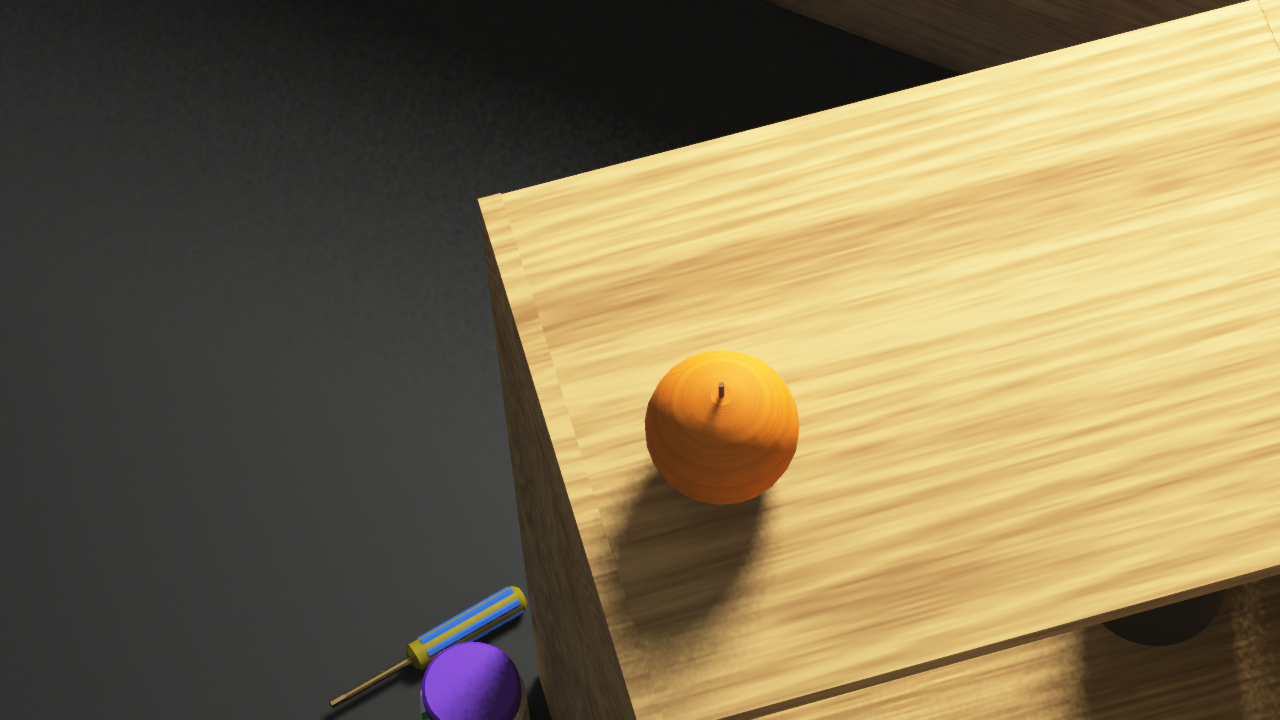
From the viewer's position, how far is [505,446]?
7.670 ft

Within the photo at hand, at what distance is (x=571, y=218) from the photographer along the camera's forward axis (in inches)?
68.98

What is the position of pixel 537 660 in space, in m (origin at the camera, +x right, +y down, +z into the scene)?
(-0.061, 0.177, 2.241)

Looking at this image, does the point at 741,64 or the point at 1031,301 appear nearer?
the point at 1031,301

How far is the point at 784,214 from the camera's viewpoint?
5.742 feet

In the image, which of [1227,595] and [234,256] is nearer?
[1227,595]

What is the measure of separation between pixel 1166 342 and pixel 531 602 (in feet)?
1.804

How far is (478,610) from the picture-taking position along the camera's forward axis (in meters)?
2.268

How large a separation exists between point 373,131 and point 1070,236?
79.9 cm

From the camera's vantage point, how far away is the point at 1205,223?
5.717 feet

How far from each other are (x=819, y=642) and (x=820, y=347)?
0.475 ft

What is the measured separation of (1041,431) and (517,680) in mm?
552

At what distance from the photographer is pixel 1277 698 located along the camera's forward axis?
1936 mm

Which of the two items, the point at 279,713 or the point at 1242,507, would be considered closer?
the point at 1242,507

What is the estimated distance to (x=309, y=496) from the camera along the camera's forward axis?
232.6 centimetres

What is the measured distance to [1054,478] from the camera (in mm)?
1685

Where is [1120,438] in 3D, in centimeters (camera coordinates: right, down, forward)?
(21.4, 3.5, 169.3)

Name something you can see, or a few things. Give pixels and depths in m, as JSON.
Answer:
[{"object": "screwdriver", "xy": [451, 635], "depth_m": 2.262}]
